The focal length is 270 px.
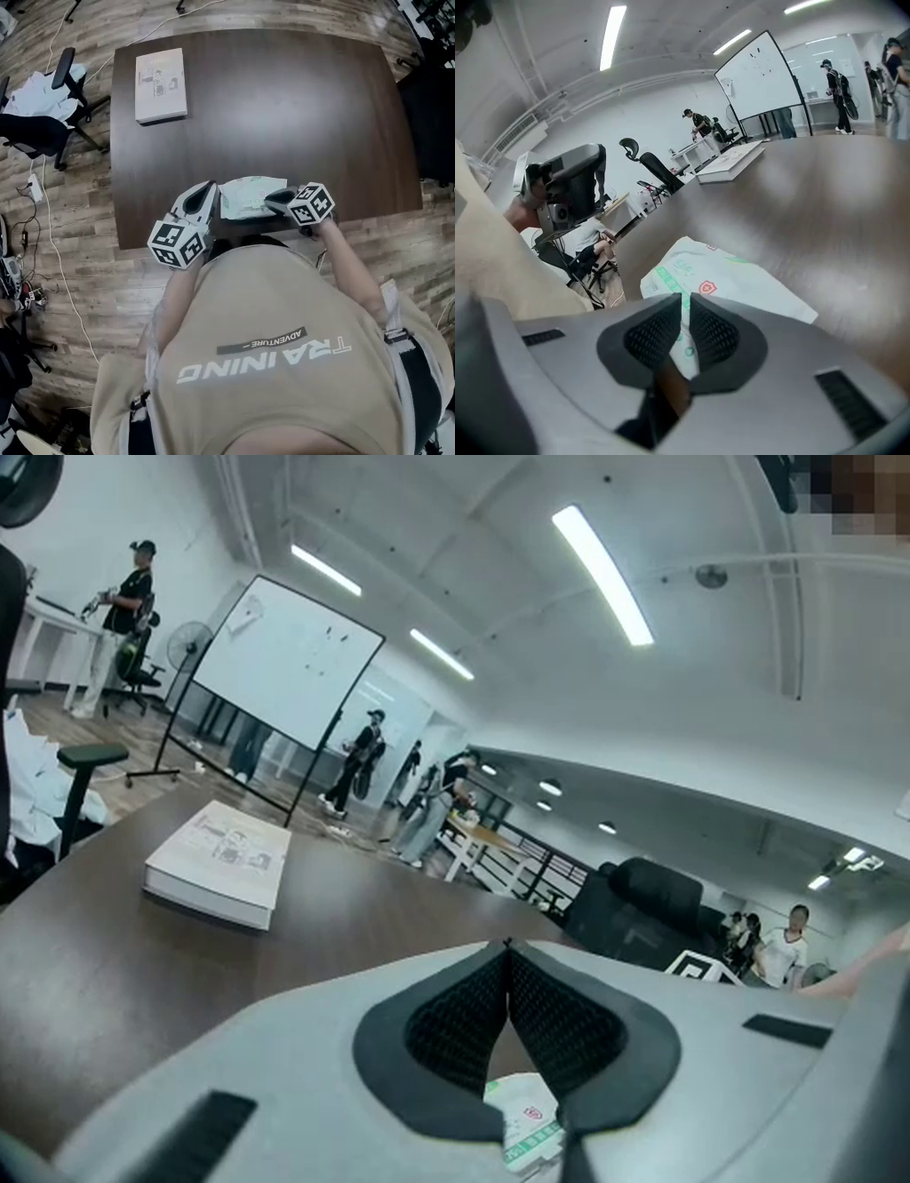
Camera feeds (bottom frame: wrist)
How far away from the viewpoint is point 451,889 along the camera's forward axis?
849 mm

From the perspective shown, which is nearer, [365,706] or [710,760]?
[710,760]

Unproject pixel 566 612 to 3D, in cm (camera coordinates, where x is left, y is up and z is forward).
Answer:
(-129.7, 259.2, 262.6)

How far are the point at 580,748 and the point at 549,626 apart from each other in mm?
1786

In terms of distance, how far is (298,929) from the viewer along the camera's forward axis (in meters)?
0.34

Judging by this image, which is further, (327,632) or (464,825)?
(464,825)

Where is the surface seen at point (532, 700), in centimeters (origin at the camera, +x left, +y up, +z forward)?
(-135.5, 214.8, 444.7)

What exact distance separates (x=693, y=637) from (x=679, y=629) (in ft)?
0.55

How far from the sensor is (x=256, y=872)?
1.140ft

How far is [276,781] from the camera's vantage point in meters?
3.48

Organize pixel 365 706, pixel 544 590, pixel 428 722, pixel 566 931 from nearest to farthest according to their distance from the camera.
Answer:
pixel 566 931 → pixel 544 590 → pixel 365 706 → pixel 428 722

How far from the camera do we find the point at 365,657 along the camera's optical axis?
1.60 m

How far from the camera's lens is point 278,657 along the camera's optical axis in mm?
1515

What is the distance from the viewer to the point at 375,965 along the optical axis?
361 millimetres

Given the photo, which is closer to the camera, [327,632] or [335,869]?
[335,869]

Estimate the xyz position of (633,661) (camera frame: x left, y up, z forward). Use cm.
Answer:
(-220.6, 202.0, 262.8)

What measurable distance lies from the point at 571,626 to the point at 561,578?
2.331ft

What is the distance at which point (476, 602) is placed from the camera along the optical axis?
336.3 centimetres

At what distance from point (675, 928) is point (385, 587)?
563.4 cm

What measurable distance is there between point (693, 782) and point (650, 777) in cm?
47.7

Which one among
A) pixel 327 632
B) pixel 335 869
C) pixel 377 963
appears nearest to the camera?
pixel 377 963

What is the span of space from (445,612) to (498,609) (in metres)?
0.87

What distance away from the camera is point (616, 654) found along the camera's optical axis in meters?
2.73
